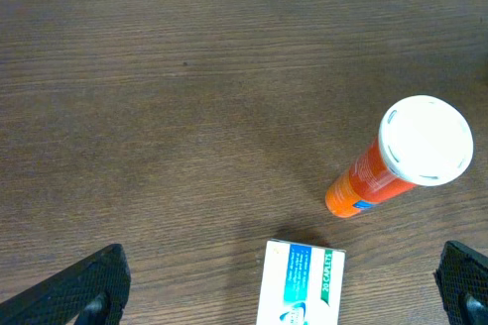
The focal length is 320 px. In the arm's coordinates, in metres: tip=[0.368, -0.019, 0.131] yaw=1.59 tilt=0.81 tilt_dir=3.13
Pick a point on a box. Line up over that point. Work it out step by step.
Box: at (302, 279)
Where the gripper would land: (278, 264)
Gap right in the image ≈ 0.014 m
Gap up in the image ≈ -0.009 m
Image right, in the arm's axes = (cos(yaw), sin(yaw)) = (cos(1.59), sin(1.59)) = (-0.019, 1.000)
Image up, in the arm's axes = (-sin(yaw), cos(yaw)) = (-1.000, -0.019)
Move = gap right * image right + gap up * image up = 0.014 * (-0.019, 1.000) + (-0.009) * (-1.000, -0.019) = (0.009, 0.014) m
New position = tip + move = (0.368, -0.019) + (0.009, 0.014) = (0.377, -0.005) m
Distance to move = sqrt(0.009^2 + 0.014^2) = 0.017 m
Lined up before the move (within 0.02 m)? 0.017 < 0.02, so yes
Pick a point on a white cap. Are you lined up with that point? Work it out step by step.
White cap: at (426, 138)
Where the gripper would land: (278, 264)
Gap right in the image ≈ 0.051 m
Gap up in the image ≈ 0.042 m
Image right, in the arm's axes = (cos(yaw), sin(yaw)) = (cos(1.59), sin(1.59)) = (-0.019, 1.000)
Image up, in the arm's axes = (-sin(yaw), cos(yaw)) = (-1.000, -0.019)
Move = gap right * image right + gap up * image up = 0.051 * (-0.019, 1.000) + 0.042 * (-1.000, -0.019) = (-0.043, 0.050) m
New position = tip + move = (0.368, -0.019) + (-0.043, 0.050) = (0.325, 0.031) m
Distance to move = sqrt((-0.043)^2 + 0.050^2) = 0.066 m
Lined up (within 0.02 m)? 0.066 >= 0.02, so no
